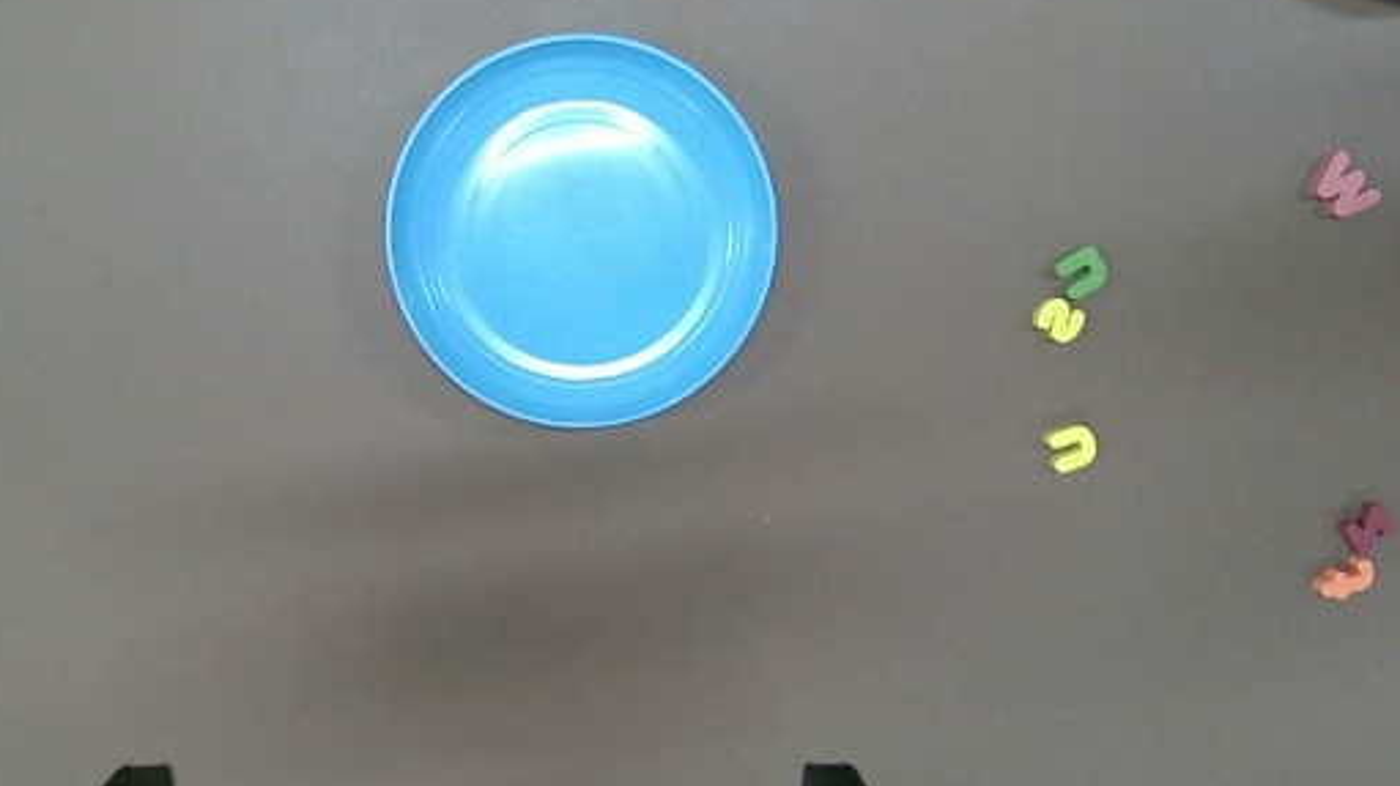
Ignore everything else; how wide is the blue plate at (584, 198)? 19.7cm.
